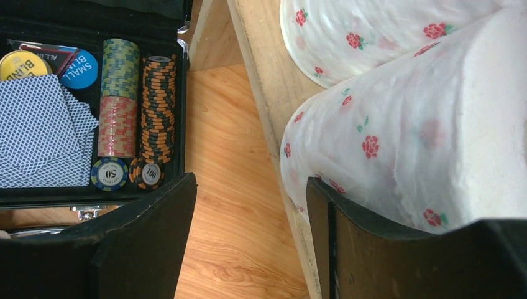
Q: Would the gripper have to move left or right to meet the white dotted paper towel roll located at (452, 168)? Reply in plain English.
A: With the gripper as reference, the white dotted paper towel roll located at (452, 168) sits to the right.
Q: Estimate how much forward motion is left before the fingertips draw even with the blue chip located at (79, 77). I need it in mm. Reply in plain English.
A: The along-axis distance from the fingertips to the blue chip located at (79, 77) works out to 182 millimeters.
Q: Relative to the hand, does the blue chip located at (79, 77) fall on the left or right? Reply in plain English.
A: Compared with the jaws, the blue chip located at (79, 77) is off to the left.
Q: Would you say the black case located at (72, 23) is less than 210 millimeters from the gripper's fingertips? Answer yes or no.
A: No
